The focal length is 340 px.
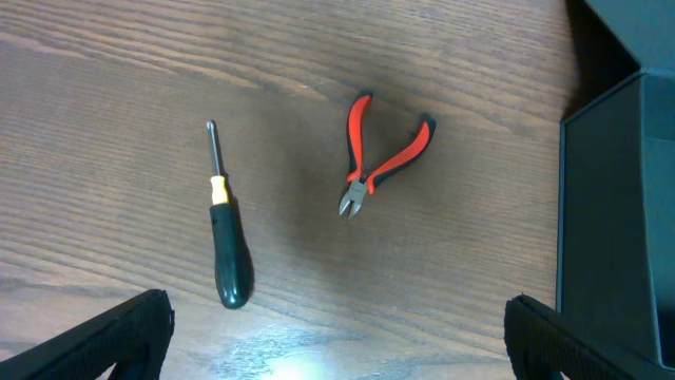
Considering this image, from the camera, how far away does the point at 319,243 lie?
0.269 meters

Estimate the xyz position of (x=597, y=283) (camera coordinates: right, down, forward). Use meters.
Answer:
(0.172, 0.062, 0.227)

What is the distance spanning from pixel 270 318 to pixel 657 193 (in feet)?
1.080

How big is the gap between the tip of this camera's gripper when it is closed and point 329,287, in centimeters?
17.1

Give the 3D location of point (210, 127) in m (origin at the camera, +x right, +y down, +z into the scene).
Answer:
(-0.110, -0.054, 0.289)

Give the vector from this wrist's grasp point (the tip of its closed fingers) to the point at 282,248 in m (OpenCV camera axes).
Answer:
(-0.044, 0.011, 0.172)

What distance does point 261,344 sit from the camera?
25.1 centimetres

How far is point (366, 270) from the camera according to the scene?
26.5cm

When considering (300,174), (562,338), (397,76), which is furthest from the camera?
(397,76)

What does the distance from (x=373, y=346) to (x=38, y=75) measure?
14.37 inches

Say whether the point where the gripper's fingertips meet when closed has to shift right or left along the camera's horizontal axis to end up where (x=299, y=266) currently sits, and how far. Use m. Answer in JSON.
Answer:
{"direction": "left", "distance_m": 0.031}

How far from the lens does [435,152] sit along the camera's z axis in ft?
0.948

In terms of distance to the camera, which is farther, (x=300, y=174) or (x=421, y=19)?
(x=421, y=19)

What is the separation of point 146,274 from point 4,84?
21.5cm

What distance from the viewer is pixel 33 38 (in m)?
0.307

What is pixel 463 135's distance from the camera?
0.293 meters

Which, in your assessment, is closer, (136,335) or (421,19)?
(136,335)

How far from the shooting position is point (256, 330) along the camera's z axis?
253mm

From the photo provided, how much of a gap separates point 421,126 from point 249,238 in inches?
6.69

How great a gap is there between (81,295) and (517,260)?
336 millimetres

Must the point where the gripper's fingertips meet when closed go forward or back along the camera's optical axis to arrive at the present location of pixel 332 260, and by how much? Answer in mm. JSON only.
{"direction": "forward", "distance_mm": 171}

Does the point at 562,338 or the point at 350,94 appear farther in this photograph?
the point at 350,94

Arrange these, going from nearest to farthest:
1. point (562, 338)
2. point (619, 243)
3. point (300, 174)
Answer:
point (562, 338)
point (619, 243)
point (300, 174)

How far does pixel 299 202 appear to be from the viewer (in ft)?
0.905

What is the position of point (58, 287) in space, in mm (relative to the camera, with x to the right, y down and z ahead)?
(-213, 73, 257)

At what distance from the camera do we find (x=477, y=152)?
29.0cm

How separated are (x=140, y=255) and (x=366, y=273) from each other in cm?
17.5
